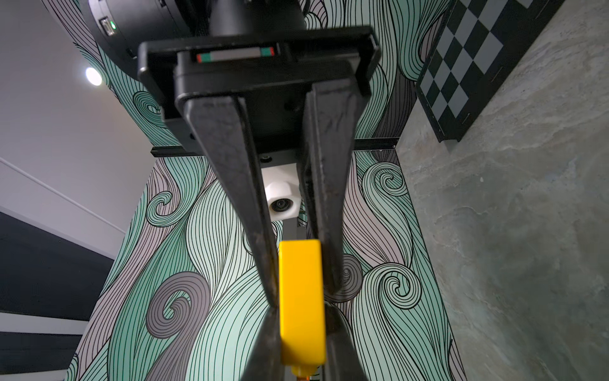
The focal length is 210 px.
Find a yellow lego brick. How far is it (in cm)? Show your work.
Location: (301, 283)
Edge pixels: (279, 309), (324, 307)
Size in pixels = √((324 - 279)² + (309 - 307)²) = 45 px
Actual size ≈ 1.6 cm
Distance = focal length × actual size / size in pixels = 210 × 1.6 / 45 = 7.5 cm
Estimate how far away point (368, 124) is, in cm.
76.7
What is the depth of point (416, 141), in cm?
62.6
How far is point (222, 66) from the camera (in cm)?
7.7
